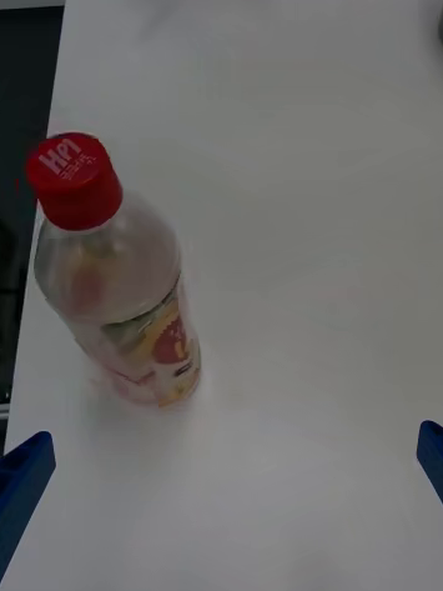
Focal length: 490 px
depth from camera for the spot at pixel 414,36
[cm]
54.7 centimeters or so.
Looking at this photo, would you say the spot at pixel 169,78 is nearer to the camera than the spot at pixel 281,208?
no
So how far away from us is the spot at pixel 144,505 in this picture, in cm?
Estimated at 30.4 centimeters.
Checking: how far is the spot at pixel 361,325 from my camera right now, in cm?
36.8 centimeters, roughly.
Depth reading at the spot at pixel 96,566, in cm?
Somewhere near 28.7 centimeters.
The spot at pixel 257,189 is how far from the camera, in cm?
Maybe 43.5 centimeters.
